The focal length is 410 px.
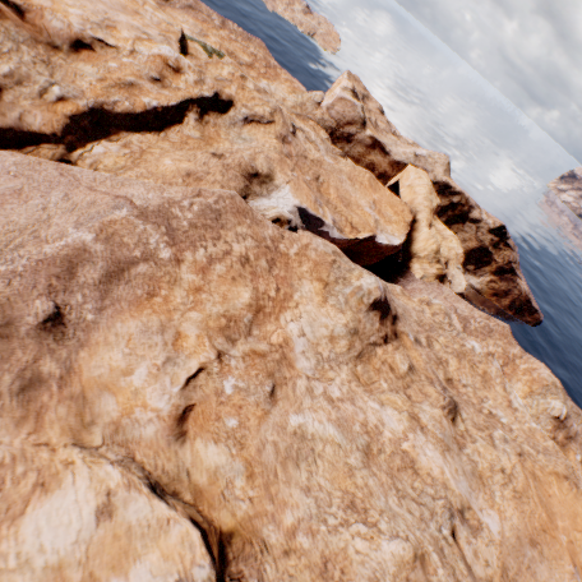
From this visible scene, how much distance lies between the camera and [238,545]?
14831 mm

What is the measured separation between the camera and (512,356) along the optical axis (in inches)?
1691

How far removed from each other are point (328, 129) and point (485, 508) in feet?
163

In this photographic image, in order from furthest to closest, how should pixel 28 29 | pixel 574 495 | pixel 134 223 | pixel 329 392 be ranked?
pixel 28 29 → pixel 574 495 → pixel 329 392 → pixel 134 223

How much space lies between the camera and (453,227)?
213ft

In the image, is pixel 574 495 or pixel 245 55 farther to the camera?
pixel 245 55

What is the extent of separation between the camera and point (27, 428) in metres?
13.0

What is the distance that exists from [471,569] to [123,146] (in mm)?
31427

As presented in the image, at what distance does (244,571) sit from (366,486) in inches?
256

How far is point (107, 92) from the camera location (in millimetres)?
28095

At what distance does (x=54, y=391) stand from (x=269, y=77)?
55752mm

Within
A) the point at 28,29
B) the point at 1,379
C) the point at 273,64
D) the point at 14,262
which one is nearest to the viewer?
the point at 1,379

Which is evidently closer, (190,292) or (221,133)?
(190,292)

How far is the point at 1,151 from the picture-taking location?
22665mm

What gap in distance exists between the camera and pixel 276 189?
100 ft

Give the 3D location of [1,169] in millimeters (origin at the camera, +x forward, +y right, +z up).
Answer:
(21170, -14989, 6334)

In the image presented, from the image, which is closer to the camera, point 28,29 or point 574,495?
point 574,495

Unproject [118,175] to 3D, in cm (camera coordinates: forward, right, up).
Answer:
(2637, -1117, 748)

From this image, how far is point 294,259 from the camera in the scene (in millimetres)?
26805

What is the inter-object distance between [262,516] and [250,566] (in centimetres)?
167

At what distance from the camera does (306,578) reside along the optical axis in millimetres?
14584

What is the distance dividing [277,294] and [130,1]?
34742 millimetres

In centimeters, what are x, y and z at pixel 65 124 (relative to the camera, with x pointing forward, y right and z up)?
(2533, -1398, 1036)
